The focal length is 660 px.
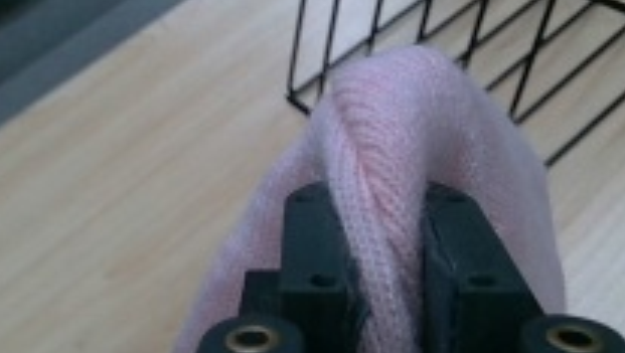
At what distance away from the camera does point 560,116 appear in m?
0.373

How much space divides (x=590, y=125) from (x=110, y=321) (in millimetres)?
283

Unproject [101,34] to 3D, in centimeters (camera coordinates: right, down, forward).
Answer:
(-50.7, -34.0, 157.9)

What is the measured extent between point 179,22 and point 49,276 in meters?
0.229

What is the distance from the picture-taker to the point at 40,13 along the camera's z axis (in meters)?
1.704

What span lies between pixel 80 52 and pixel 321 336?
1611 mm

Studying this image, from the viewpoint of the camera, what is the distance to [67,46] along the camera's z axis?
158.1 centimetres

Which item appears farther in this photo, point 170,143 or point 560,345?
point 170,143

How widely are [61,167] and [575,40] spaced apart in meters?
0.340

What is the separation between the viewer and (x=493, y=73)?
15.92 inches

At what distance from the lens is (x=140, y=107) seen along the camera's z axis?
461mm

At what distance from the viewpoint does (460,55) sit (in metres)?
0.419

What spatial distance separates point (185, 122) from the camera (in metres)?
0.440

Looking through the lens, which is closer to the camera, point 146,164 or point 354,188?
point 354,188

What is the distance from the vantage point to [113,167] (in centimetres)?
42.7

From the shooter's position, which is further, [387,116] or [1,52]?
[1,52]

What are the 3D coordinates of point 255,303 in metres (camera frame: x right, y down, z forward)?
(-0.008, 0.017, 0.089)

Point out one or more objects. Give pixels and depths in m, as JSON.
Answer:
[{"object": "pink hat", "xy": [424, 125], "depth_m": 0.108}]
